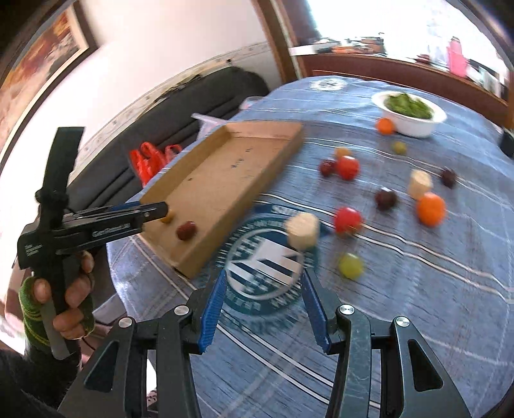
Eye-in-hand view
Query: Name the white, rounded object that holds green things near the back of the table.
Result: A white bowl.
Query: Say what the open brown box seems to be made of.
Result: The open brown box seems to be made of cardboard.
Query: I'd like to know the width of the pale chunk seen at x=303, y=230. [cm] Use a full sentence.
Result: The breadth of the pale chunk seen at x=303, y=230 is about 3 centimeters.
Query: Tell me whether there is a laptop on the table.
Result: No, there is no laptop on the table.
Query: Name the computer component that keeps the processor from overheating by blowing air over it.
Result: A cooling fan.
